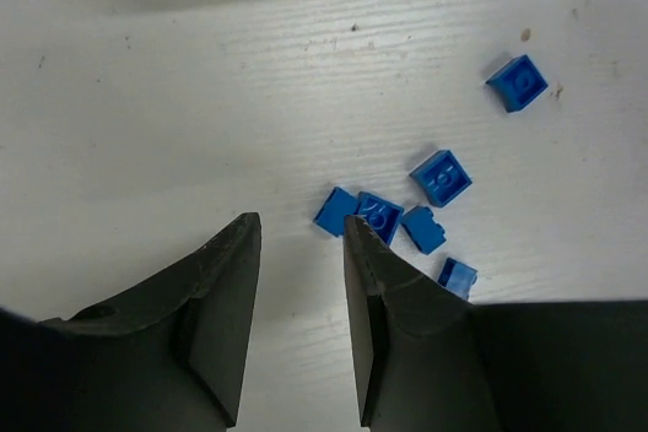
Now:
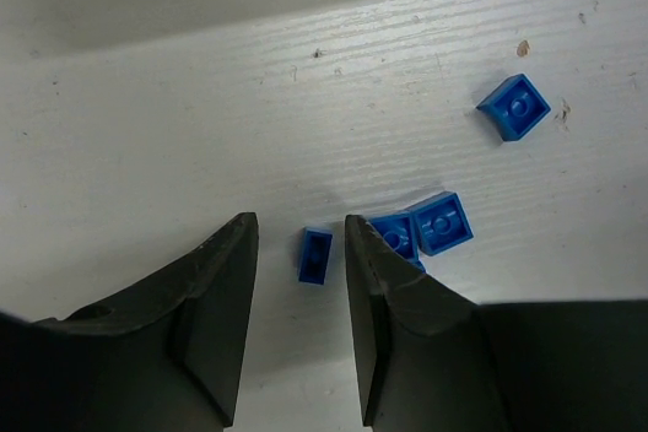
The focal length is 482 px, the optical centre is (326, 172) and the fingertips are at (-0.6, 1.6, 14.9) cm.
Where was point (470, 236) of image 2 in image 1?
[469, 187]
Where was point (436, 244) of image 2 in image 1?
[443, 197]
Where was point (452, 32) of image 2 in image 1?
[467, 17]
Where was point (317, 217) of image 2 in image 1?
[348, 168]
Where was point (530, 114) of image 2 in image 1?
[531, 89]
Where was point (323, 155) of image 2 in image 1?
[355, 115]
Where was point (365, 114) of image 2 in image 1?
[392, 82]
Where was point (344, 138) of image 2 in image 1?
[374, 101]
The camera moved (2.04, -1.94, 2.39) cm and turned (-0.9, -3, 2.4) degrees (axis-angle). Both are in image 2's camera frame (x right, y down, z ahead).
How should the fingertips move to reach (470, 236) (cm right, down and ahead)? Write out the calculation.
In image 1: (469, 187)
Lens distortion: small
With the camera's turn undone = (469, 187) rotated by (0.9, 3, -2.4) degrees = (497, 173)
Disparity in y = 173 - 236 = -63 px
Pixels from centre = 173 - 172 = 1 px
Depth = (focal length · move down - pixels from centre · move ahead) / disparity = (482 · (-1.94) - 1 · 2.39) / (-63) = (-935.08 - 2.39) / (-63) = -937.47 / (-63) = 14.9 cm
Right of the camera = (x - centre x) · depth / focal length = (470 - 326) · 14.9 / 482 = 4.5 cm
Down from the camera = (y - centre y) · depth / focal length = (236 - 172) · 14.9 / 482 = 2.0 cm
From the fingertips = (right, down, depth) - fingertips = (4.5, 2.0, 14.9) - (-0.6, 1.6, 14.9) = (5.1, 0.4, 0.0) cm
Between the fingers? no
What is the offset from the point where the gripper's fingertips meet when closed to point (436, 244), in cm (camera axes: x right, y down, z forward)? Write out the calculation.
In image 1: (443, 197)
Lens distortion: small
With the camera's turn undone = (443, 197) rotated by (0.9, 3, -2.4) degrees = (471, 184)
Disparity in y = 184 - 244 = -60 px
Pixels from centre = 184 - 172 = 12 px
Depth = (focal length · move down - pixels from centre · move ahead) / disparity = (482 · (-1.94) - 12 · 2.39) / (-60) = (-935.08 - 28.68) / (-60) = -963.76 / (-60) = 16.1 cm
Right of the camera = (x - centre x) · depth / focal length = (436 - 326) · 16.1 / 482 = 3.7 cm
Down from the camera = (y - centre y) · depth / focal length = (244 - 172) · 16.1 / 482 = 2.4 cm
From the fingertips = (right, down, depth) - fingertips = (3.7, 2.4, 16.1) - (-0.6, 1.6, 14.9) = (4.3, 0.8, 1.2) cm
Between the fingers? maybe
